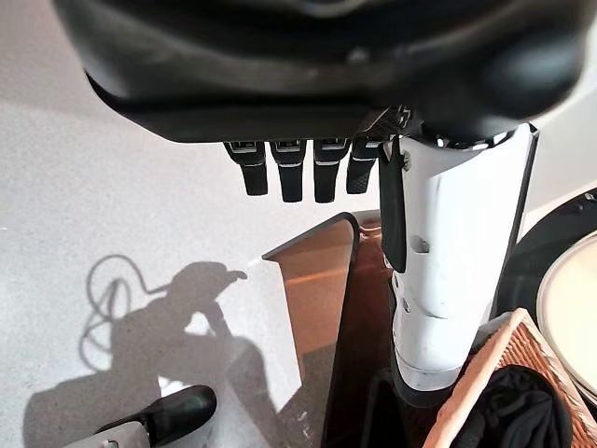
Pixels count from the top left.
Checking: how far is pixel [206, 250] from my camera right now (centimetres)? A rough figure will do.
61 cm from the camera.
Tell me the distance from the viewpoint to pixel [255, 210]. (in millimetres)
Pixel [255, 210] sits about 684 mm away.
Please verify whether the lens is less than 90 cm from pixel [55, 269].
Yes
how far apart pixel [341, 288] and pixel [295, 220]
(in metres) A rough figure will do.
They're about 0.19 m apart.
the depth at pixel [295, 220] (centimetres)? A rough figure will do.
The depth is 71 cm.
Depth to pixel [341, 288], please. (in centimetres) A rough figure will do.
Depth: 69 cm.
